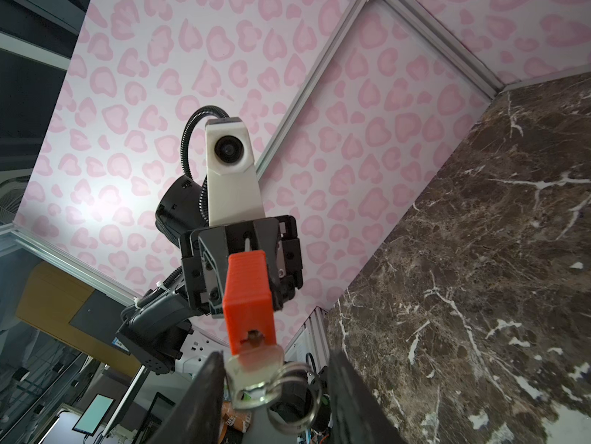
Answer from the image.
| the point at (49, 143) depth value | 63.2 cm |
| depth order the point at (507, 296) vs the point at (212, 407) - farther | The point at (507, 296) |
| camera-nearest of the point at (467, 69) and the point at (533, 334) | The point at (533, 334) |
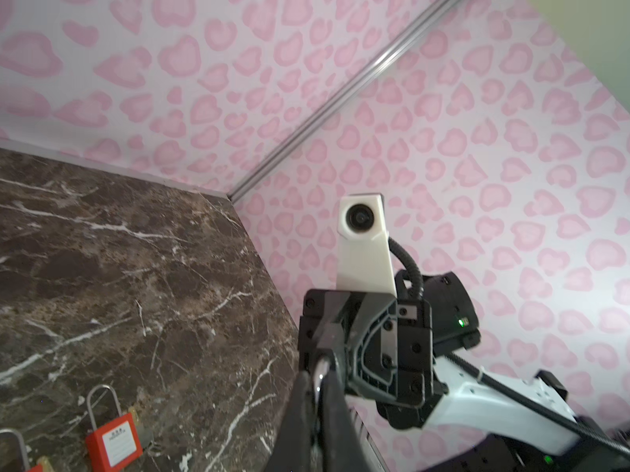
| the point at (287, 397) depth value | 57.3 cm |
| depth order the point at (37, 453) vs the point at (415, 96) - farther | The point at (415, 96) |
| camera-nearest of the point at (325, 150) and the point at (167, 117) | The point at (167, 117) |
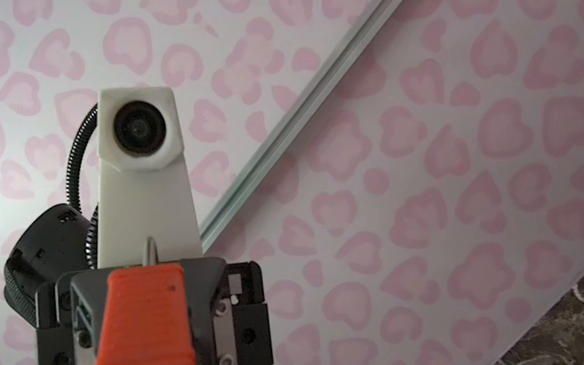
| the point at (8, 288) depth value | 25.5 cm |
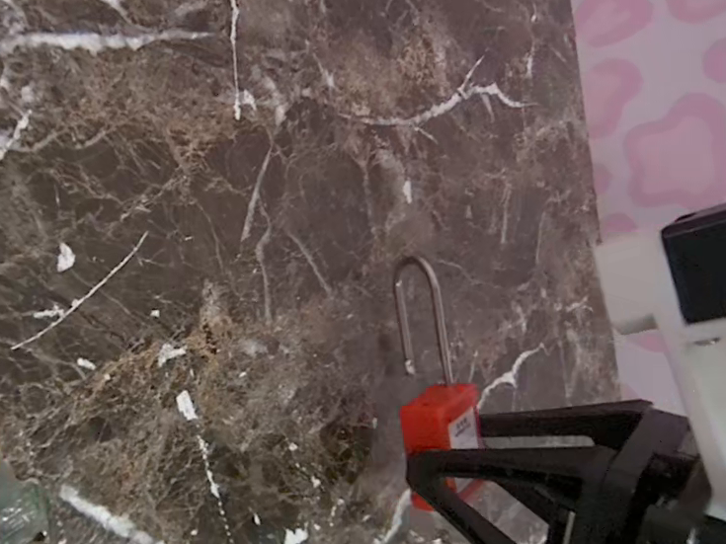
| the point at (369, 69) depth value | 36.5 cm |
